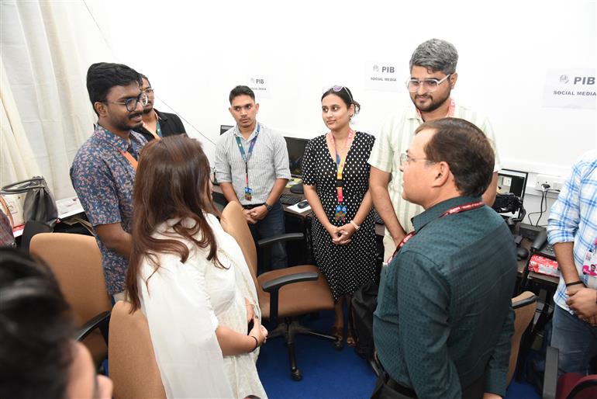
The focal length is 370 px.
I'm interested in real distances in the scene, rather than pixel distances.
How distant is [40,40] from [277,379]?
3.41m

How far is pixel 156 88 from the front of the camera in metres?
4.25

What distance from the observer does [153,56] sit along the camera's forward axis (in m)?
4.14

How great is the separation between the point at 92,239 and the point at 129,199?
272 millimetres

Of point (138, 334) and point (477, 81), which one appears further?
point (477, 81)

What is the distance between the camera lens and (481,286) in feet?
3.34

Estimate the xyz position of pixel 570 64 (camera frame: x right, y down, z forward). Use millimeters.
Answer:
(1660, -827, 2266)

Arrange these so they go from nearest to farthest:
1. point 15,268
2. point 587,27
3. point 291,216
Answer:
point 15,268, point 587,27, point 291,216

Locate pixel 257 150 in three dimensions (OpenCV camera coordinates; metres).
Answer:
(-0.31, -0.37, 2.80)

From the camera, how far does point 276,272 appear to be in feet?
8.14

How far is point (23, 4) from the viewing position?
313cm

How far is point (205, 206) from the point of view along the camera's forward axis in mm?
1290

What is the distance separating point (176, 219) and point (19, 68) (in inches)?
119

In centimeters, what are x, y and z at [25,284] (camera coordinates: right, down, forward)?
(-34, 11, 47)

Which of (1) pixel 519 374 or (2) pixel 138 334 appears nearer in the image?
(2) pixel 138 334

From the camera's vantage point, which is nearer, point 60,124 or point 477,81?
point 477,81

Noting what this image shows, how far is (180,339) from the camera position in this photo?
1145 mm

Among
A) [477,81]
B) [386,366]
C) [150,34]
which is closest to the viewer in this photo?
[386,366]

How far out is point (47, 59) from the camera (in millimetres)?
3289

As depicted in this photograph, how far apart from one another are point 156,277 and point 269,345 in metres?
1.71

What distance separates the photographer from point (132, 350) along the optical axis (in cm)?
122

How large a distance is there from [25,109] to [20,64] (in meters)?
0.37

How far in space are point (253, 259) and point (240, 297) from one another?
0.76 meters
